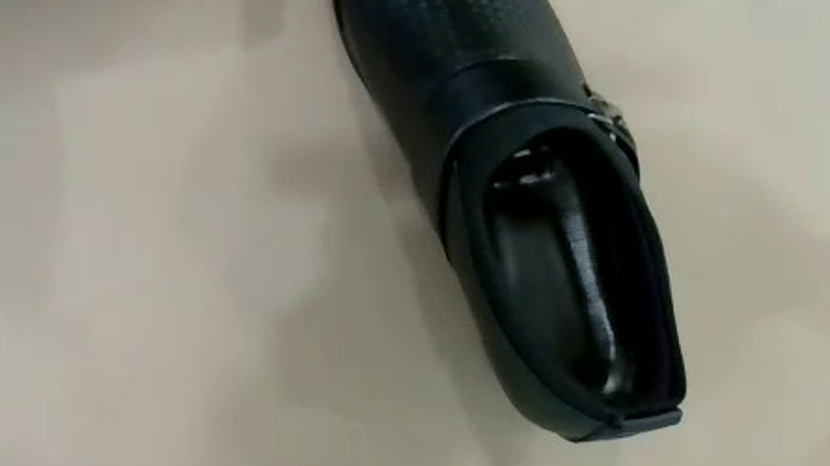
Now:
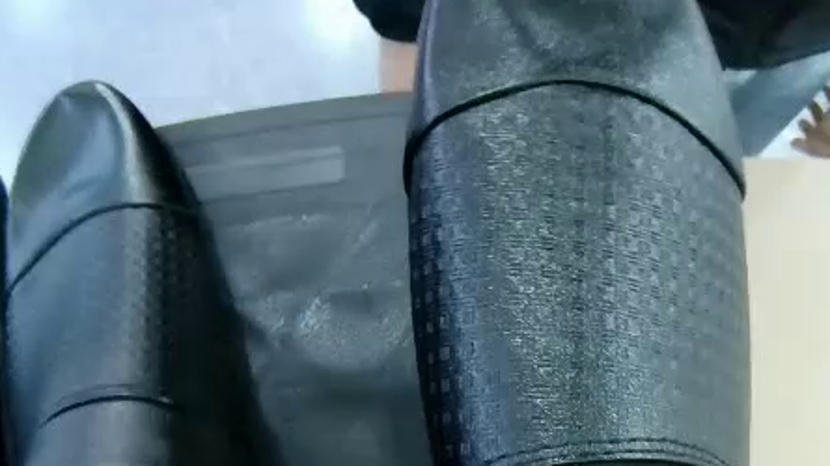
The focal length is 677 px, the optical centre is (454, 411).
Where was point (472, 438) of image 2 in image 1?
moved
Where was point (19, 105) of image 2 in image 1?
out of view
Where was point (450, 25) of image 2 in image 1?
out of view
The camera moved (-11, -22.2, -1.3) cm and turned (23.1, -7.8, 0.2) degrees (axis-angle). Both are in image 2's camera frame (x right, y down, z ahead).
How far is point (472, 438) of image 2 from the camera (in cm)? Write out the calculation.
Same point in image 1: it moved, so can't triangulate
Depth ≈ 11.5 cm
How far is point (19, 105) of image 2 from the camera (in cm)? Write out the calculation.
Same point in image 1: out of view, so can't triangulate
Depth ≈ 127.3 cm
